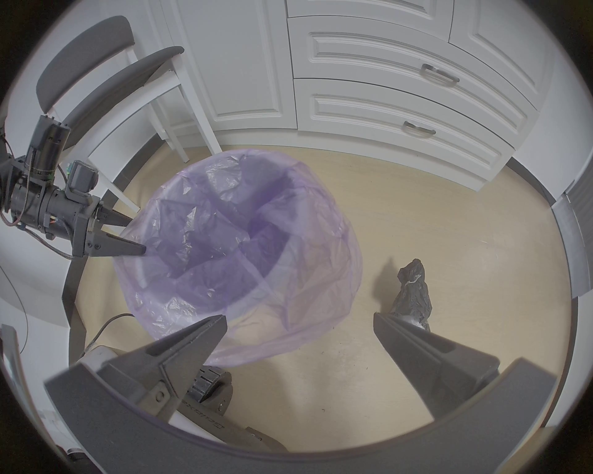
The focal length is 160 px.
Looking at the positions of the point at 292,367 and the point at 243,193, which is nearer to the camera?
the point at 243,193

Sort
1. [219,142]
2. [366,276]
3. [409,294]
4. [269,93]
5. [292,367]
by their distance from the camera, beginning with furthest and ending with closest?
[219,142]
[269,93]
[366,276]
[292,367]
[409,294]

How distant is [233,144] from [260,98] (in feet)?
0.913

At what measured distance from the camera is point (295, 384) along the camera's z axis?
25.8 cm

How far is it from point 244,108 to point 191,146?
442 mm

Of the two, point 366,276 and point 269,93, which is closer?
point 366,276

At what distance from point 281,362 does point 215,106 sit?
32.70 inches

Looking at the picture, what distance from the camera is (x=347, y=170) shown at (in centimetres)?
50.9

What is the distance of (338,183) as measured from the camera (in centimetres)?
48.3

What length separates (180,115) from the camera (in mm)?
510

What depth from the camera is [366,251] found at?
379 mm

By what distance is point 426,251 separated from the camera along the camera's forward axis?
36.0 centimetres

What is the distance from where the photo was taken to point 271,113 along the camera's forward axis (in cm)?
46.6

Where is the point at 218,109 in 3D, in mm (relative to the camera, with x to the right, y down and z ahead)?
(-297, -495, 477)

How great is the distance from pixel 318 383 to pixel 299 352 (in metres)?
0.080

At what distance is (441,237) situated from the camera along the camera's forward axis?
371mm

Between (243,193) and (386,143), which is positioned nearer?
(243,193)

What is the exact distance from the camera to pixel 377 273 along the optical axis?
35.1cm

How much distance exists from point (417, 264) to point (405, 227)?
0.578 ft

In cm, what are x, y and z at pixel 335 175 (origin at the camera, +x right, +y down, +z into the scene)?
(13.2, -20.5, 50.0)

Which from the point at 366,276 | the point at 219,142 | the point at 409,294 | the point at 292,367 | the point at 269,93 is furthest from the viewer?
the point at 219,142

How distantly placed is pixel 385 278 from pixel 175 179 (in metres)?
0.459

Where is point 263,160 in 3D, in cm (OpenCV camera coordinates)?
(-4.4, -10.5, 20.4)
